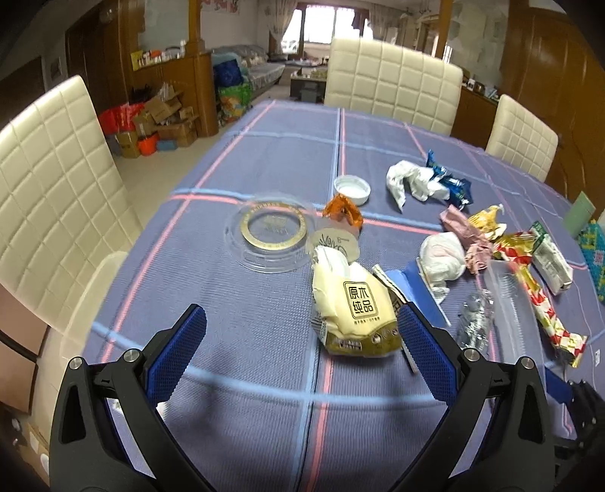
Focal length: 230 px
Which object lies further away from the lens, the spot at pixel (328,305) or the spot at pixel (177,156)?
the spot at pixel (177,156)
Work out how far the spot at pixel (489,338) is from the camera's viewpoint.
Approximately 141 mm.
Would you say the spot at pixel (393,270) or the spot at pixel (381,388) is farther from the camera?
It would be the spot at pixel (393,270).
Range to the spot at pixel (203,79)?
The depth is 1557 mm.
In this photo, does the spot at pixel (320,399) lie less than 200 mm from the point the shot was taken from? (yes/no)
Yes
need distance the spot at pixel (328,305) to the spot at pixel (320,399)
It's about 62 mm.
